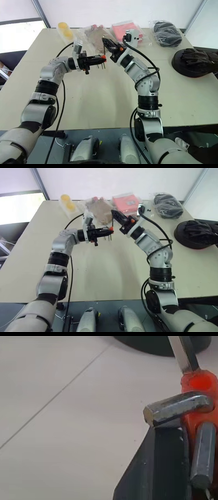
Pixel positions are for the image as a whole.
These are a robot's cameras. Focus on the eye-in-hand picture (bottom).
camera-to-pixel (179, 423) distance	78 mm
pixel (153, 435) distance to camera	75 mm
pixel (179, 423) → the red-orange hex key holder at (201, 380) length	12 mm
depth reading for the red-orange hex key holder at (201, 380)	79 mm
